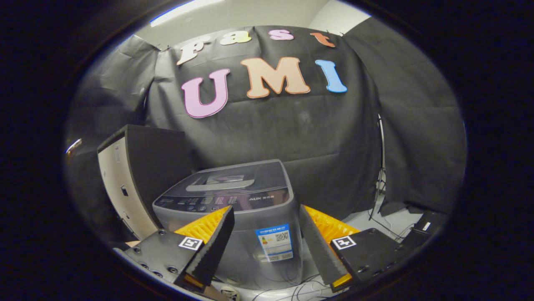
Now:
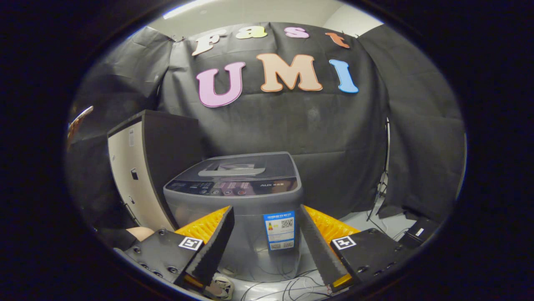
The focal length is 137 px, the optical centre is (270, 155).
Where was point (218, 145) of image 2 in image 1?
[208, 157]
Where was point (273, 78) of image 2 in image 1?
[258, 83]
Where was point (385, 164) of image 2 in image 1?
[381, 161]
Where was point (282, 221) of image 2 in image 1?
[276, 235]
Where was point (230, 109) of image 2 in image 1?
[217, 119]
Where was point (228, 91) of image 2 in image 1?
[214, 100]
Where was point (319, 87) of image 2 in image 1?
[307, 89]
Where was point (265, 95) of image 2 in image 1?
[252, 102]
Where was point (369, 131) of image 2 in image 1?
[362, 130]
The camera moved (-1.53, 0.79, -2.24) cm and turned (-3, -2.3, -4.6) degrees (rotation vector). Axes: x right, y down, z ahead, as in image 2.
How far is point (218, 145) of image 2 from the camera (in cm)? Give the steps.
Same point in image 1: (208, 157)
Lens distortion: small
Corrected for the turn = (208, 157) rotated by (3, 2.3, 4.6) degrees = (215, 145)
Disparity in x = 215 - 218 = -3 px, too small to triangulate
Estimated depth: about 69.1 cm
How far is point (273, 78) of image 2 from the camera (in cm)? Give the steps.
Same point in image 1: (258, 83)
Lens distortion: too large to triangulate
Estimated depth: about 59.6 cm
